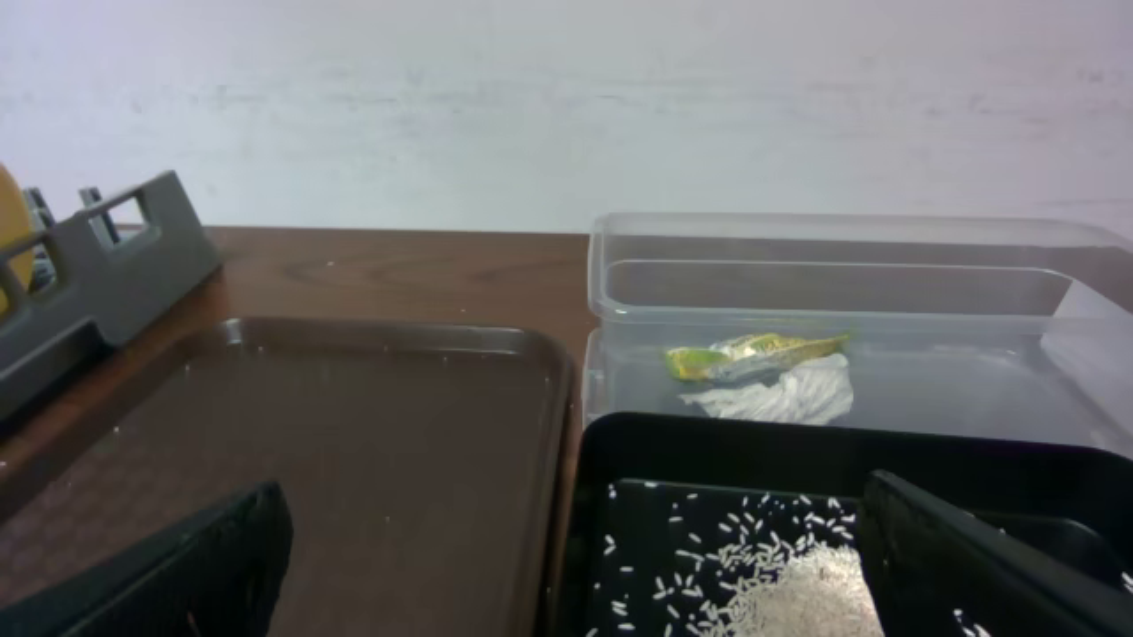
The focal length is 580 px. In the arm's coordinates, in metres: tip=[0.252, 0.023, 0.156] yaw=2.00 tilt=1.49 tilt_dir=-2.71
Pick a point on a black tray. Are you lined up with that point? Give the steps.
Black tray: at (1048, 492)
Spot straight below the gripper: below the picture
Offset right in the picture: about 0.239 m
Offset up in the picture: about 0.142 m
Picture right, in the arm's axes = (cos(yaw), sin(yaw)) = (cos(2.00), sin(2.00)) = (-0.416, 0.909)
Picture up, in the arm's axes = (-sin(yaw), cos(yaw)) = (-0.909, -0.416)
Move = offset right * picture right + offset up * picture up = 0.239 * (-0.416, 0.909) + 0.142 * (-0.909, -0.416) = (-0.229, 0.158) m
Target = tip + move = (0.252, 0.023) + (-0.229, 0.158) = (0.023, 0.181) m
Length of the move = sqrt((-0.229)^2 + 0.158^2) = 0.278 m
Lined up (within 0.02 m)? 0.278 >= 0.02, so no
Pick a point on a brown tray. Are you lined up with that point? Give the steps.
Brown tray: at (395, 416)
Spot straight below the gripper: below the picture
Offset right in the picture: about -0.113 m
Offset up in the picture: about 0.221 m
Picture right, in the arm's axes = (cos(yaw), sin(yaw)) = (cos(2.00), sin(2.00)) = (-0.416, 0.909)
Picture up, in the arm's axes = (-sin(yaw), cos(yaw)) = (-0.909, -0.416)
Move = offset right * picture right + offset up * picture up = -0.113 * (-0.416, 0.909) + 0.221 * (-0.909, -0.416) = (-0.154, -0.195) m
Target = tip + move = (0.252, 0.023) + (-0.154, -0.195) = (0.098, -0.172) m
Length of the move = sqrt((-0.154)^2 + (-0.195)^2) = 0.248 m
Lined up (within 0.02 m)? 0.248 >= 0.02, so no
